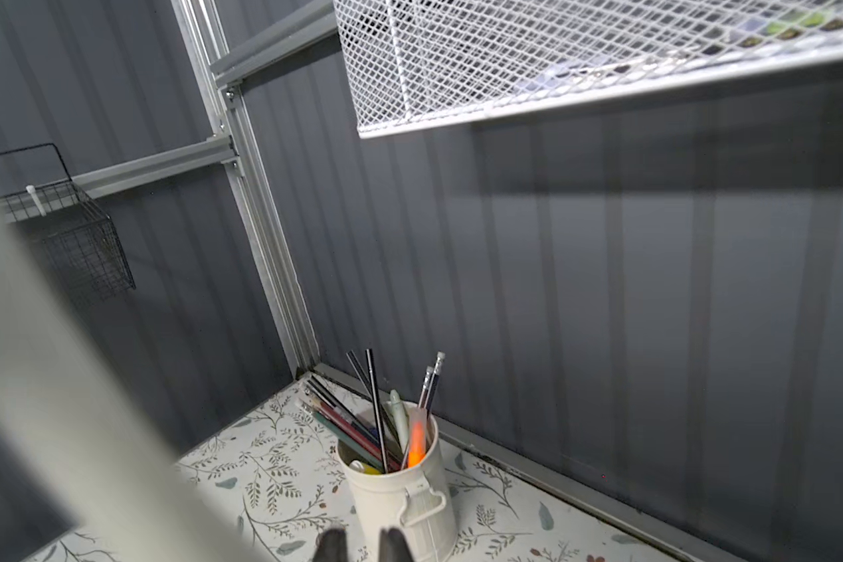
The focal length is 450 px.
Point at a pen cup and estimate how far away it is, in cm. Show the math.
Position in the image: (403, 499)
Edges: (358, 516), (447, 489)
Size in the image = √((447 − 358)² + (516 − 489)²) = 93 px
True size ≈ 8.2 cm
Distance = focal length × true size ÷ size in the image = 450 × 8.2 ÷ 93 = 39.7 cm
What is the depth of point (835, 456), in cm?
28.6
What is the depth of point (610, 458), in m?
0.422
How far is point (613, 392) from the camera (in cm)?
39.1
